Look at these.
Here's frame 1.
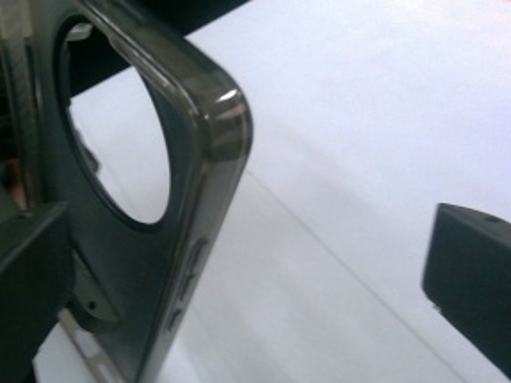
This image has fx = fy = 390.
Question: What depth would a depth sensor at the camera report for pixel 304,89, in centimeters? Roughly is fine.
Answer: It's 37cm away.

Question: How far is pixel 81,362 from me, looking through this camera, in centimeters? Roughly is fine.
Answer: Pixel 81,362 sits about 23cm away.

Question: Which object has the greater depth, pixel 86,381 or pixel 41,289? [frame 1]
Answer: Pixel 86,381 is more distant.

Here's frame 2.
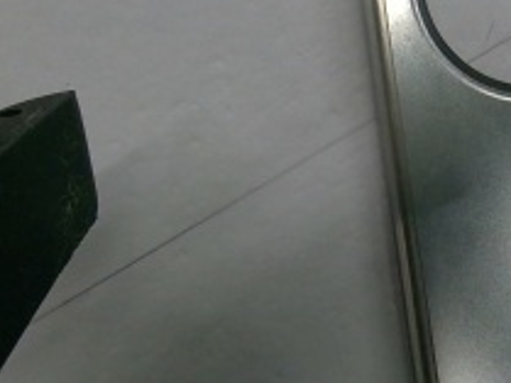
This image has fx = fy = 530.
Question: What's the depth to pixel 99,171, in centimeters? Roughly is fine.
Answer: That's 12cm.

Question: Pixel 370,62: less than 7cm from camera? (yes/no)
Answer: no

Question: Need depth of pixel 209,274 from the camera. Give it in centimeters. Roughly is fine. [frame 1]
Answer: It's roughly 26cm from the lens.

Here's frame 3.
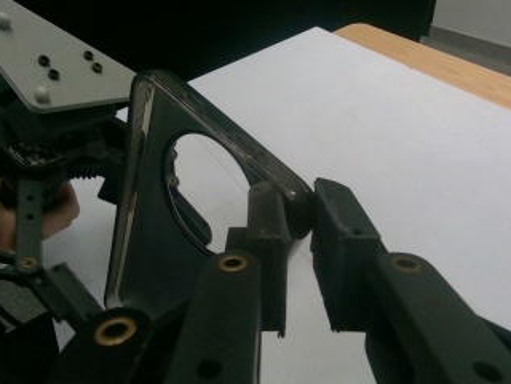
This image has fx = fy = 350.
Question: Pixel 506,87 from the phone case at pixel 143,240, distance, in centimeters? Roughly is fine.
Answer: Roughly 50cm in a straight line.

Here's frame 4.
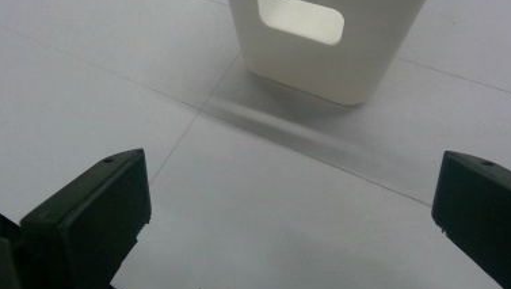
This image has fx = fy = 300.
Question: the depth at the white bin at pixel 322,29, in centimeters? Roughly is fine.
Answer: Roughly 21cm.

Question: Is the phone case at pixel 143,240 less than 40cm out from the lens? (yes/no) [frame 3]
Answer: yes

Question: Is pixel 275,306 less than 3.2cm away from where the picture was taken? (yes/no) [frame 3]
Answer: no

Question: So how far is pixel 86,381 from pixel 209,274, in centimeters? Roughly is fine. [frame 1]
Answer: The distance is about 10cm.

